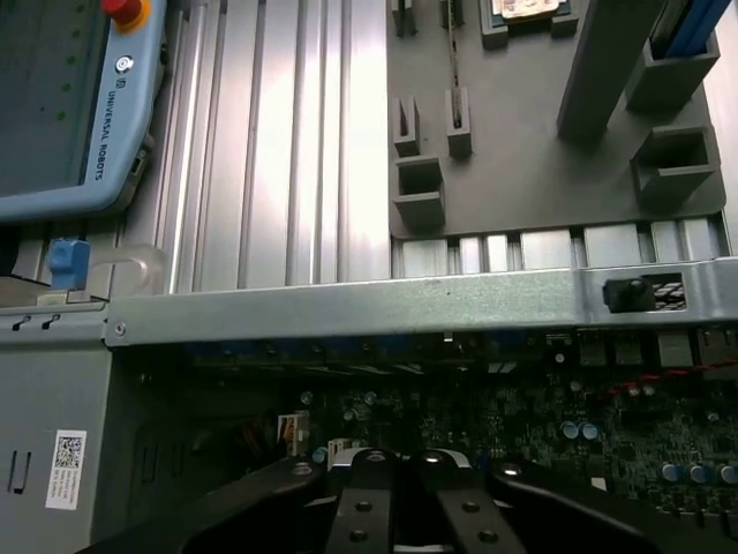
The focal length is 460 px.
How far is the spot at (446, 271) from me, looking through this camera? ~315 mm
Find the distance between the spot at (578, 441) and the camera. ~250 mm
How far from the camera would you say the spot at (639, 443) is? ~243 mm
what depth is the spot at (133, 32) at ~399 mm
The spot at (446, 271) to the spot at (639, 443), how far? ~151 mm
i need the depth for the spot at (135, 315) ~162 mm
